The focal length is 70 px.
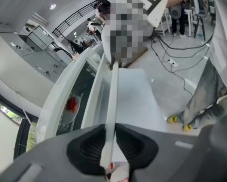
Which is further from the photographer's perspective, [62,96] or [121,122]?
[121,122]

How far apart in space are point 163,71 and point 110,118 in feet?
4.501

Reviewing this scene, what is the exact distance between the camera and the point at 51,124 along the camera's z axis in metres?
0.096

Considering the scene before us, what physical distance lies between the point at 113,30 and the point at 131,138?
0.652ft

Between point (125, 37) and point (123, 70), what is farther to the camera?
point (123, 70)

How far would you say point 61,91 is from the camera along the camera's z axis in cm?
13.4

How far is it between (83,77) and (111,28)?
0.856 ft

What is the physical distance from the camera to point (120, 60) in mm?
174

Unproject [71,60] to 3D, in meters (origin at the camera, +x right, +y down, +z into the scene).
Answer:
(-1.004, -0.745, 1.367)

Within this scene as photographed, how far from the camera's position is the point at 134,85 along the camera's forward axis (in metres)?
0.370

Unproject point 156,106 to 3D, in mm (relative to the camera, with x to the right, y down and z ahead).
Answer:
(181, 66, 257)

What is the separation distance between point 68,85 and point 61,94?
0.031 m

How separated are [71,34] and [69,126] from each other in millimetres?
7213

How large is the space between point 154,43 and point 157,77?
130.8 centimetres

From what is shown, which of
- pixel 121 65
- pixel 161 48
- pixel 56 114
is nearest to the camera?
pixel 56 114

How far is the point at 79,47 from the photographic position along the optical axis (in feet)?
5.666

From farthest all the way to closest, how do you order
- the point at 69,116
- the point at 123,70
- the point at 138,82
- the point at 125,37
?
the point at 123,70, the point at 138,82, the point at 69,116, the point at 125,37

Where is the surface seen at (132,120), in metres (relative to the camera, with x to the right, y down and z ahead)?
(0.082, 0.126, 0.271)

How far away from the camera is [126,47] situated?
0.148m

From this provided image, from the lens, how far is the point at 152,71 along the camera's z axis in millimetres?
1159

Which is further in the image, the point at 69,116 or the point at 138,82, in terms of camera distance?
the point at 138,82

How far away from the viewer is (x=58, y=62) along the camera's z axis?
0.844 metres

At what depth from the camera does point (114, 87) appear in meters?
0.132
